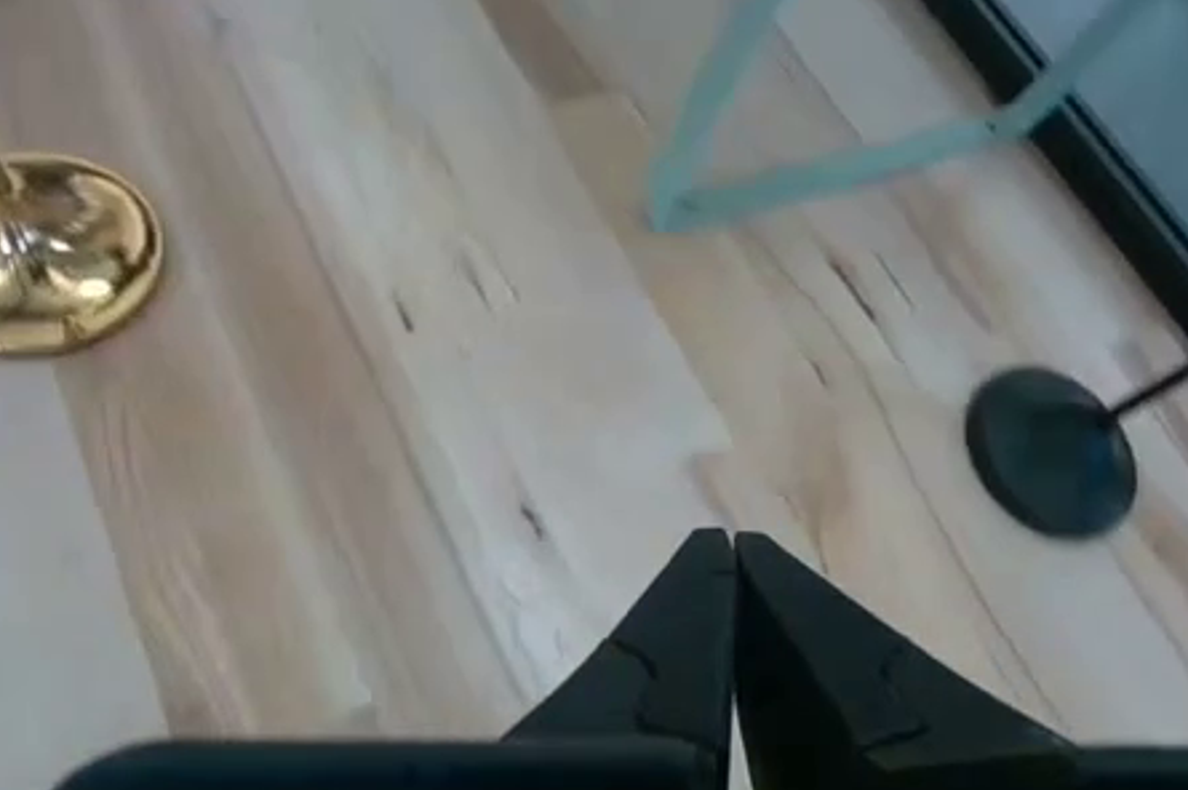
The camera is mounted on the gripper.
Report the depth value at the gold candle stick holder located at (22, 244). (in m) Answer: 0.227
Could you tell me whether the matte black round-based holder located at (1050, 444) would fit into a gap 0.03 meters wide? Write 1 for yes and 0 for no. Answer: 0
Depth reading at the matte black round-based holder located at (1050, 444) (m)? Answer: 0.307
